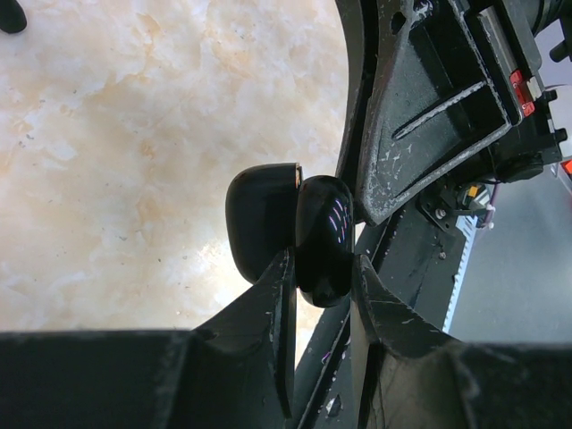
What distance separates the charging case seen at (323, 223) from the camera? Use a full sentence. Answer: In camera coordinates, the charging case seen at (323, 223) has a depth of 5.0 inches.
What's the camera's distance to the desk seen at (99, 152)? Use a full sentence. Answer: Seen from the camera, the desk seen at (99, 152) lies at a depth of 11.5 inches.
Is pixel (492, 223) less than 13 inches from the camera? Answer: no
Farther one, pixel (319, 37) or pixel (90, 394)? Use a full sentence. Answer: Ranking pixel (319, 37) and pixel (90, 394) by depth, the farther comes out as pixel (319, 37).
